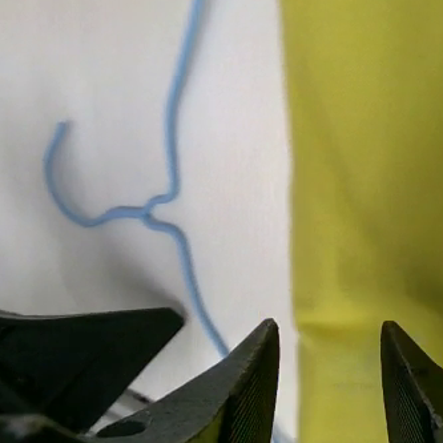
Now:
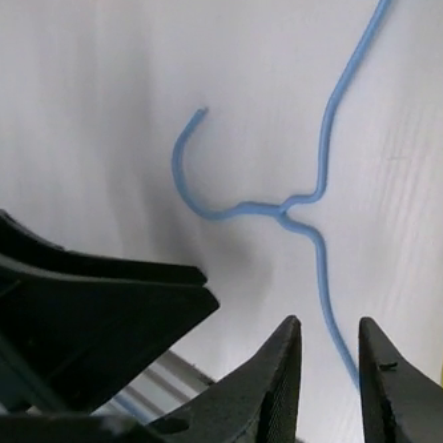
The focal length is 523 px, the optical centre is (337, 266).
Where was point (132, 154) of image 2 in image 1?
[9, 172]
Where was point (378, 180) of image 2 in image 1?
[220, 174]
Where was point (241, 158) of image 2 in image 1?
[104, 166]
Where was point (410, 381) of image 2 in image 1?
on the gripper
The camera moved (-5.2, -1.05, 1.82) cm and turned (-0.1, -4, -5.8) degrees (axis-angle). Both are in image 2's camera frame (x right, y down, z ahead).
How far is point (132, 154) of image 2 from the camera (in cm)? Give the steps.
Match in image 1: (9, 172)
Lens distortion: too large to triangulate
Depth ≈ 33.3 cm
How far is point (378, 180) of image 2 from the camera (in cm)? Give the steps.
Match in image 1: (220, 174)
Lens distortion: small
With the camera's turn undone = (220, 174) rotated by (0.1, 4, 5.8) degrees = (267, 165)
Shift in x = 267 - 378 = -111 px
Pixels from centre = 267 - 337 = -70 px
Depth = (focal length * move right - pixels from centre * move ahead) / shift = (523 * (-5.2) - (-70) * 1.82) / (-111) = (-2719.6 - (-127.4)) / (-111) = -2592.2 / (-111) = 23.4 cm
